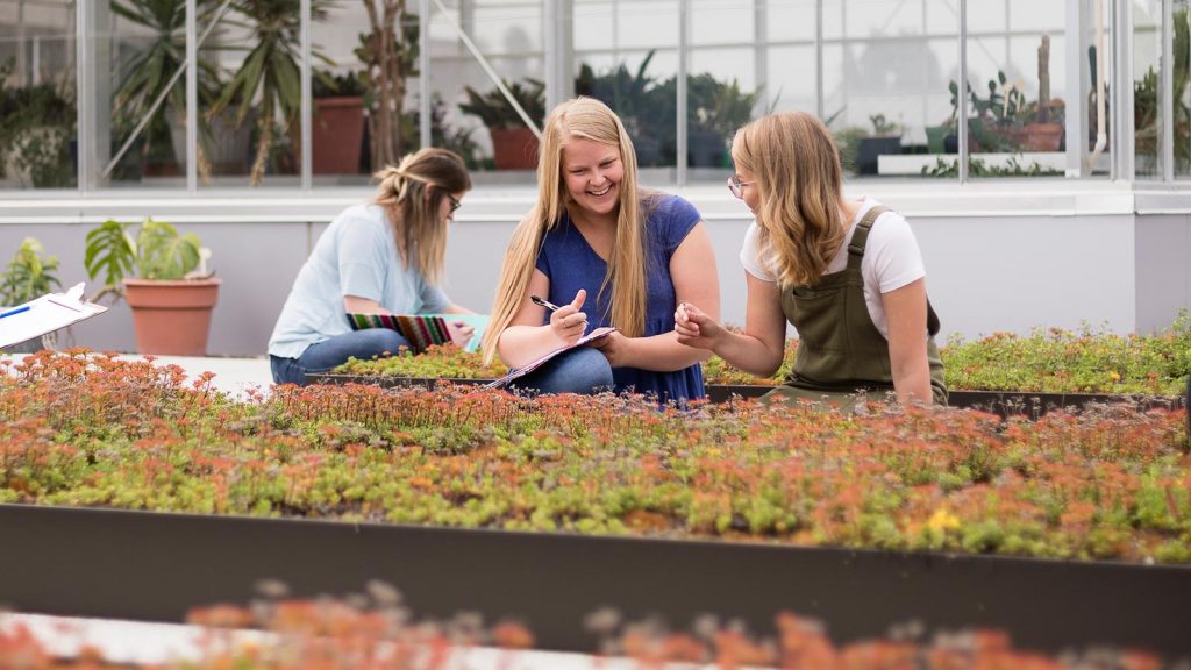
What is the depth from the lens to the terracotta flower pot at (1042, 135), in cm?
962.5
